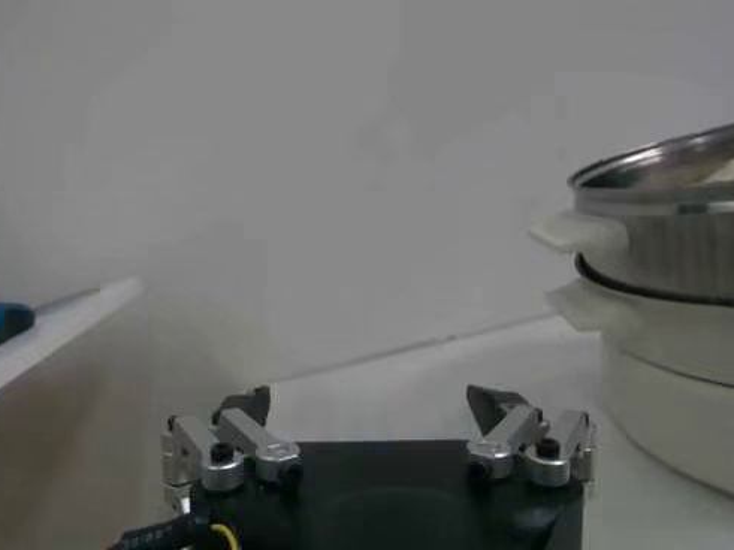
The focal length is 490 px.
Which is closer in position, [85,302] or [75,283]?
[85,302]

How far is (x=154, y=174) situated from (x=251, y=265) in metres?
0.174

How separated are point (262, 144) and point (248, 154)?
0.88 inches

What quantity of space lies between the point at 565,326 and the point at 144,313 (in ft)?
1.888

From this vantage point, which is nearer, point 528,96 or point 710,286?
point 710,286

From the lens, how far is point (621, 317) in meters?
0.345

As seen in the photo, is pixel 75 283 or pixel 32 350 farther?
pixel 75 283

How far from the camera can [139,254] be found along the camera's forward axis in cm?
65.9

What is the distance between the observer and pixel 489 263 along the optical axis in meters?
0.684

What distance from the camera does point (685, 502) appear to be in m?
0.344

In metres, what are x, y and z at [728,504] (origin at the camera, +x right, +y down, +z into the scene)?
(0.240, 0.153, 0.334)

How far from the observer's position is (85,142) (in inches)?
24.53

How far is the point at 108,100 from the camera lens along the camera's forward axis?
0.613 meters

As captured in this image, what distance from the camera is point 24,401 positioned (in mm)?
702

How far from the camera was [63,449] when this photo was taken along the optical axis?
0.723m

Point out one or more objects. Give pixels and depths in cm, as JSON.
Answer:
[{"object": "steamer", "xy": [698, 209], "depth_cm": 28.1}]

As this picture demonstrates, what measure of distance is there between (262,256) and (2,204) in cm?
35.8

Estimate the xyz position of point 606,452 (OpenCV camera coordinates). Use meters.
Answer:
(0.198, 0.147, 0.413)
